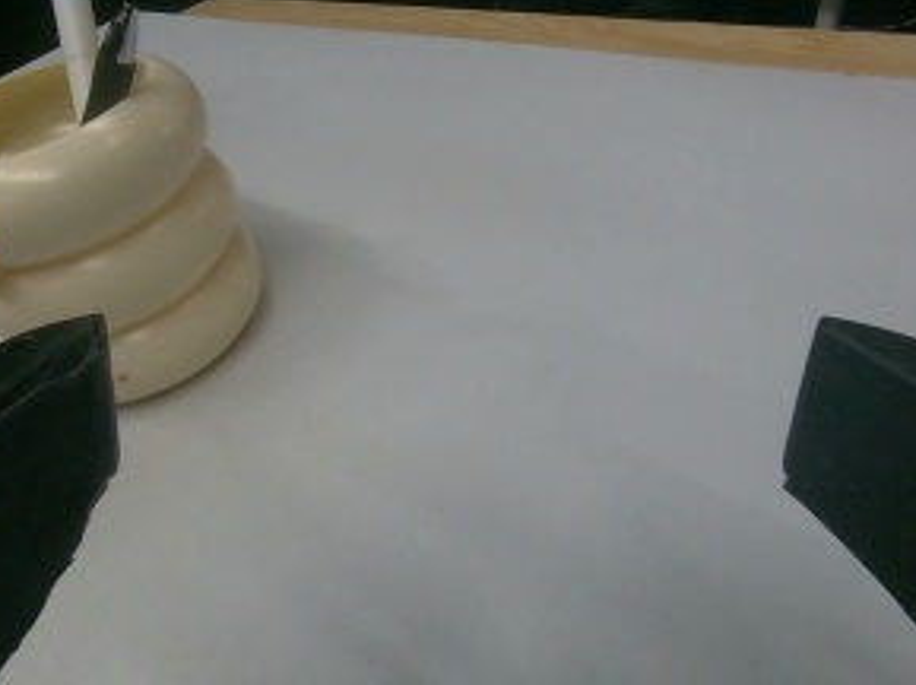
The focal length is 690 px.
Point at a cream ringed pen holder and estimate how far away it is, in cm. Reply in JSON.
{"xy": [74, 220], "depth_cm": 19.6}
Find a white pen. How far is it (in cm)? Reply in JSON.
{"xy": [74, 17], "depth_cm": 23.6}
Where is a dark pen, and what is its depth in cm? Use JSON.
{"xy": [112, 74], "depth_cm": 20.1}
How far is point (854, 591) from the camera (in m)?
0.158
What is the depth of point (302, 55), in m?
0.483
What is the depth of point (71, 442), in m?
0.074
